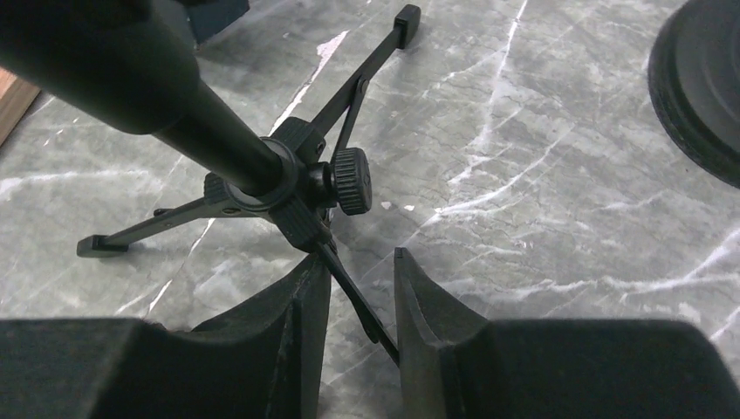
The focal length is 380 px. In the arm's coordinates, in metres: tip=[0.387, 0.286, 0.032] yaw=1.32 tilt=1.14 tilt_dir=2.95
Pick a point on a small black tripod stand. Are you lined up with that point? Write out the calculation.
Small black tripod stand: at (126, 76)
Going straight down, the gripper lands at: (370, 262)
Gap right in the image ~ -0.015 m
Gap up in the image ~ 0.009 m
Image right, in the arm's axes = (cos(yaw), sin(yaw)) = (cos(1.32), sin(1.32)) = (0.248, 0.969)
Image up, in the arm's axes = (-sin(yaw), cos(yaw)) = (-0.969, 0.248)
Move = gap right * image right + gap up * image up = -0.015 * (0.248, 0.969) + 0.009 * (-0.969, 0.248) = (-0.012, -0.012) m
Goal = tip + move = (0.387, 0.286) + (-0.012, -0.012) = (0.375, 0.274) m
Length of the move = sqrt((-0.012)**2 + (-0.012)**2) = 0.017 m
Lined up (within 0.02 m)? 0.017 < 0.02, so yes
